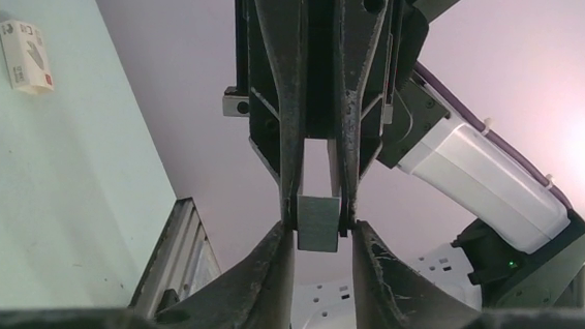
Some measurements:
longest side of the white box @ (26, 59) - 0.058m
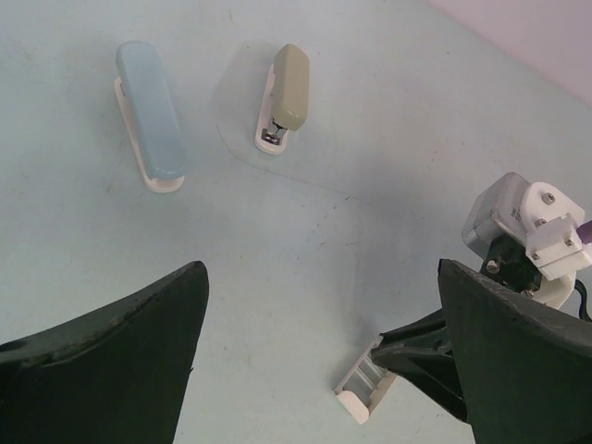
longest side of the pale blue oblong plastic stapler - 0.110m
